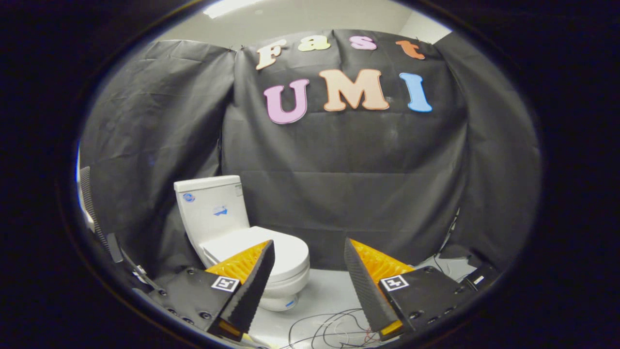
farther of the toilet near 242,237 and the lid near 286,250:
The toilet.
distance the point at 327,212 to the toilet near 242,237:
47 centimeters.
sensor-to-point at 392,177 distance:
77 centimeters.
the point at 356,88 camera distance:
69 centimeters.
